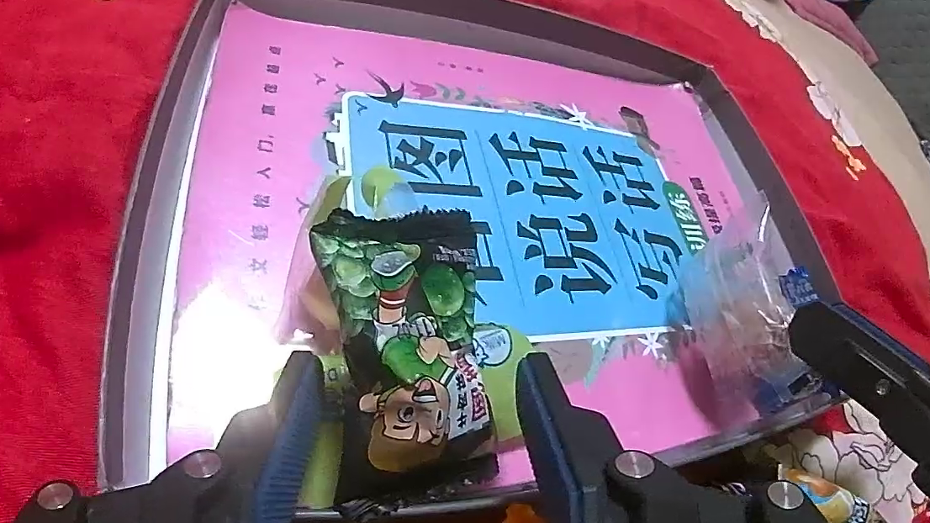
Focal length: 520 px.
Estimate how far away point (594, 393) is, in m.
0.168
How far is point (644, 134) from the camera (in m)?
0.271
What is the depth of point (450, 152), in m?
0.215
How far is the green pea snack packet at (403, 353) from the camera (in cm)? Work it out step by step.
True size ~ 6.1 cm
Opposite edges: (390, 219), (417, 490)
Size in the image = sqrt((417 - 390)**2 + (490 - 219)**2) = 272 px
Distance = focal length * true size / size in the image = 520 * 6.1 / 272 = 11.7 cm
